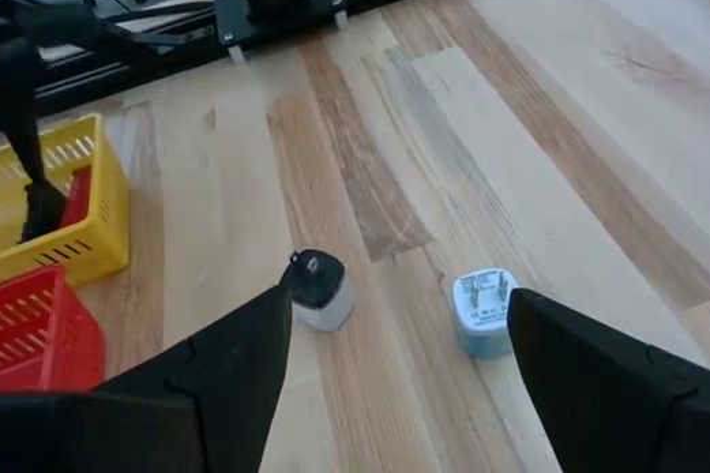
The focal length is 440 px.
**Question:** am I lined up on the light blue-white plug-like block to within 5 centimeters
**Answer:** nope

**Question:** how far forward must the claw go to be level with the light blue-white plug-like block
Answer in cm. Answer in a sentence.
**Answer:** I'd say 7.7 centimeters.

